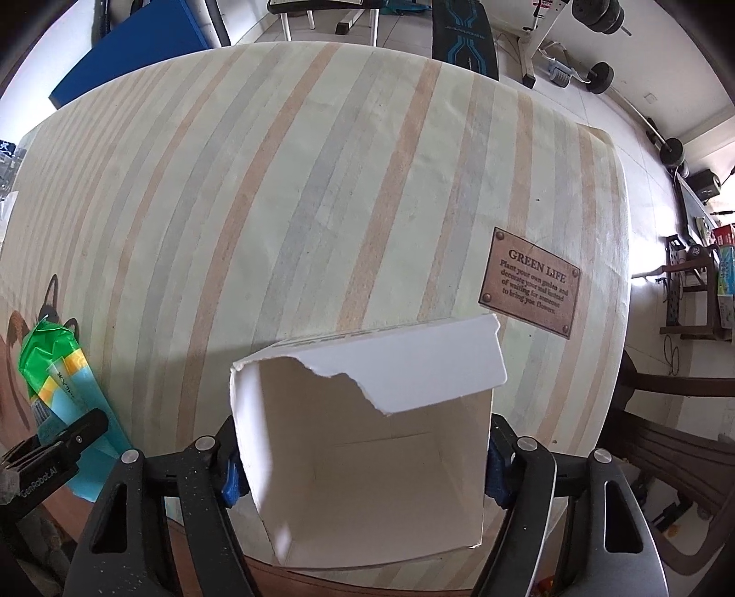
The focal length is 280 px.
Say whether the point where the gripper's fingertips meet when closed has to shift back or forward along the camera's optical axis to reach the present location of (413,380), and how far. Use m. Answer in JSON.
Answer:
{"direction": "back", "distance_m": 0.065}

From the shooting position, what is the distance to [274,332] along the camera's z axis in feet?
0.523

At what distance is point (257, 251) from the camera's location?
0.160m

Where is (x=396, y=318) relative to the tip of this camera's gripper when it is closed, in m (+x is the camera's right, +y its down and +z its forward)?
(0.017, -0.035, 0.032)

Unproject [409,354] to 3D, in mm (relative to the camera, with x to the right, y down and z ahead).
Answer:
(10, 9, 67)

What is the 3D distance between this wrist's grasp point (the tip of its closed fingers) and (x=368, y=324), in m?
0.045

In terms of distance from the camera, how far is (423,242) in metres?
0.163

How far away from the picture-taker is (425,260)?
0.533ft

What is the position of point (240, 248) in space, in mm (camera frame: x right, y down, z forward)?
(-76, -41, 159)

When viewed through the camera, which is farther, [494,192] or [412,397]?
[494,192]

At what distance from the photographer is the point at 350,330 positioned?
0.527 ft

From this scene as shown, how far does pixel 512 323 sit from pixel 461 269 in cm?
4.8

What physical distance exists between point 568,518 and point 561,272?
0.165 meters

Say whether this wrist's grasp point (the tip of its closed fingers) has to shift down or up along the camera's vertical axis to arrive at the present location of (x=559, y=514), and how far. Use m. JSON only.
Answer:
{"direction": "down", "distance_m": 0.143}

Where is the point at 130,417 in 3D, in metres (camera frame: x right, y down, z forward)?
(-0.182, 0.079, 0.154)

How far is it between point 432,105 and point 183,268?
0.691 ft

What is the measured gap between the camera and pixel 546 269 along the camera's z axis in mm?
165

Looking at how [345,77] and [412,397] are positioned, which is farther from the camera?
[345,77]

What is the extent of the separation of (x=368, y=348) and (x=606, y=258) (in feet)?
0.746

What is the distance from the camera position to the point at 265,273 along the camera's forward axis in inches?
6.29

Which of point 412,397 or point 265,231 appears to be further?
point 265,231

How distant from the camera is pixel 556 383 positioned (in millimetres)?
164

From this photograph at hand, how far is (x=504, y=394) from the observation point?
163mm

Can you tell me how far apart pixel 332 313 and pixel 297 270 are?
0.032 meters

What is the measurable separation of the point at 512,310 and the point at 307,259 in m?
0.131
